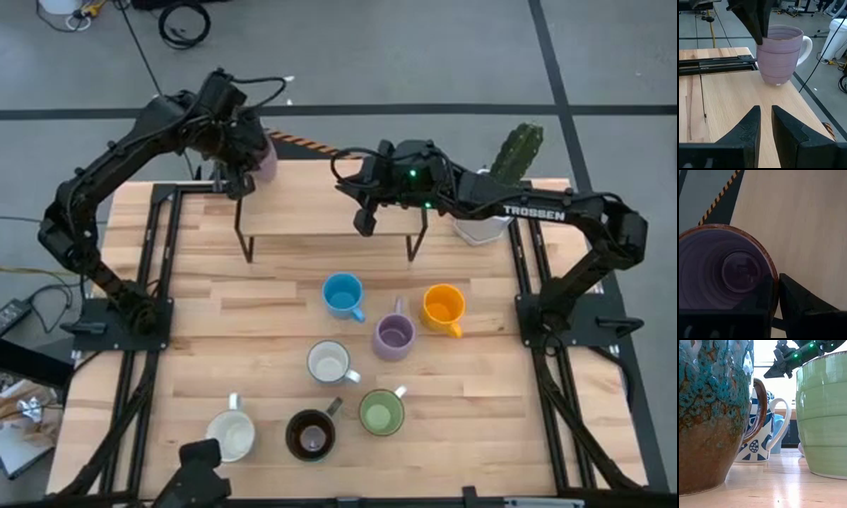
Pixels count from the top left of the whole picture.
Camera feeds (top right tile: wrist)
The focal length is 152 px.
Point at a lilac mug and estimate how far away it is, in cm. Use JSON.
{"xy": [780, 53], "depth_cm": 25.0}
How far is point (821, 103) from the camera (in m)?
1.71
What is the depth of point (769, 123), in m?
0.26
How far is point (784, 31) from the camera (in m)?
0.29
